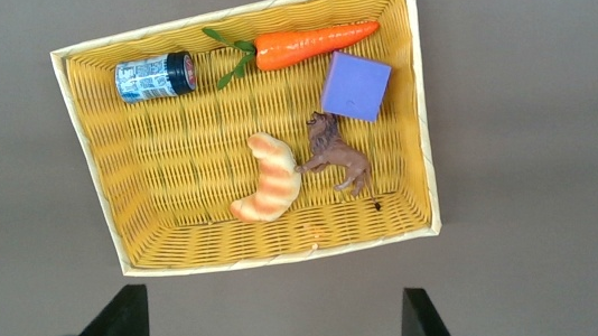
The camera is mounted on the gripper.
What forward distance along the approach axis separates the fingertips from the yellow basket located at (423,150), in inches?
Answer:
Around 11.4 in
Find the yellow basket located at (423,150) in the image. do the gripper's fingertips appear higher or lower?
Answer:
Lower
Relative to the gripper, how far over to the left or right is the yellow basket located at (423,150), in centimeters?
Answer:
Right: 13.3 cm
